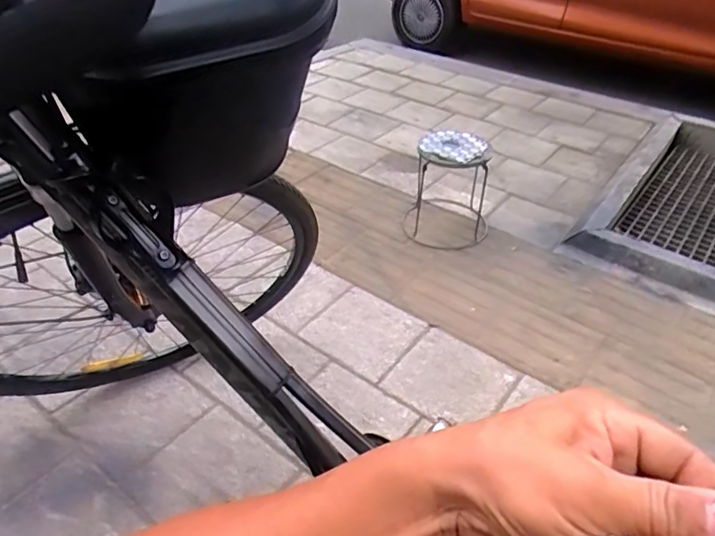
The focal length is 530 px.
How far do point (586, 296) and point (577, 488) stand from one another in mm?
1358

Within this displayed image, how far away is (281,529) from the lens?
287 millimetres

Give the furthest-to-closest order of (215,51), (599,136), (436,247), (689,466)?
(599,136) → (436,247) → (215,51) → (689,466)

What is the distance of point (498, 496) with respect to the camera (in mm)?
249

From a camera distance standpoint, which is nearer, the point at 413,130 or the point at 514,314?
the point at 514,314

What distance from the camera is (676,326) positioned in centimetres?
139.7

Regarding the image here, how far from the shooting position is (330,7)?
44.4cm

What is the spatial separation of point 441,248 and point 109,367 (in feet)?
3.208

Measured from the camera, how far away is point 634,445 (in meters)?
0.260

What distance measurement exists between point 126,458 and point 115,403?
0.448 feet

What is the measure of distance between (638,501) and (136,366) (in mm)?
1150

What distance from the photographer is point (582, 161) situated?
7.002 ft

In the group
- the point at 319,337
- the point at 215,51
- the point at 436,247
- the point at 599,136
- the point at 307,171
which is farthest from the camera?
the point at 599,136

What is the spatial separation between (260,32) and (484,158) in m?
1.250

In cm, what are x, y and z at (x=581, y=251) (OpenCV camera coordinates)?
(69.2, -5.1, 165.0)

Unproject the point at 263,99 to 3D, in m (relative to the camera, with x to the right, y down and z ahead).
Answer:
(-0.082, -0.146, 0.462)

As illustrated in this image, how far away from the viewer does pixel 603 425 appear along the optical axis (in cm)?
26.2

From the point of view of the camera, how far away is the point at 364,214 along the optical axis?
1.799 meters

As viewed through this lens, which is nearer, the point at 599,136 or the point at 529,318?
the point at 529,318

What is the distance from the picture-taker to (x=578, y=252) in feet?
5.377

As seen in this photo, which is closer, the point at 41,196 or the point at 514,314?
the point at 41,196

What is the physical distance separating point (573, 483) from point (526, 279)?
4.509 ft

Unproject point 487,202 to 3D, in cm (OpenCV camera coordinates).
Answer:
(45.3, -23.0, 186.1)
